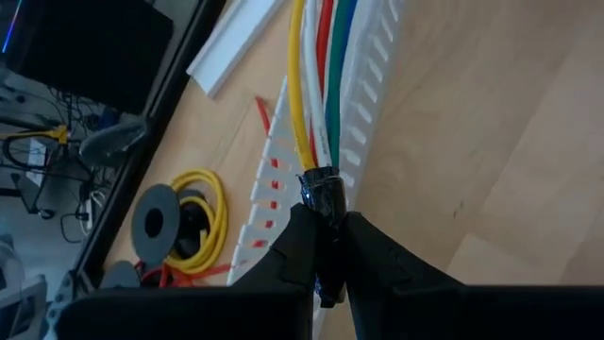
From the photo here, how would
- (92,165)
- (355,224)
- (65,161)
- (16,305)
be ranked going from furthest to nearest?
(65,161), (16,305), (92,165), (355,224)

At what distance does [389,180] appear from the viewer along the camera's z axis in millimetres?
199

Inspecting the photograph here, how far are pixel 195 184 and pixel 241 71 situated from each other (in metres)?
0.12

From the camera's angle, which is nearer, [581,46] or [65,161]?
[581,46]

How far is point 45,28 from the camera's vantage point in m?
1.34

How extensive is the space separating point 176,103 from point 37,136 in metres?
2.21

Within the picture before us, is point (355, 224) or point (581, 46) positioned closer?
point (355, 224)

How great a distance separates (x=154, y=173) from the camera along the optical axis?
0.34m

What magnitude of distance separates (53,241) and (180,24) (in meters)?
1.67

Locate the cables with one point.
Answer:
(321, 85)

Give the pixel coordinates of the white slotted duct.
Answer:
(274, 189)

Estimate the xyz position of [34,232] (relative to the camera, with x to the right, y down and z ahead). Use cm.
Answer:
(-197.4, 44.1, 221.2)

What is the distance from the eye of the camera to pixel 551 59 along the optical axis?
0.541ft

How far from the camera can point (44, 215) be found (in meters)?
2.19

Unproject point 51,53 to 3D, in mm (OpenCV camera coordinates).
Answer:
(-1160, -547, 1387)

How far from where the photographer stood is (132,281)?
0.26m

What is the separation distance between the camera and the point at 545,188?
0.510ft

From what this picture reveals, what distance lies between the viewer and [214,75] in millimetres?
309

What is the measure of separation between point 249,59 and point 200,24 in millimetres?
81
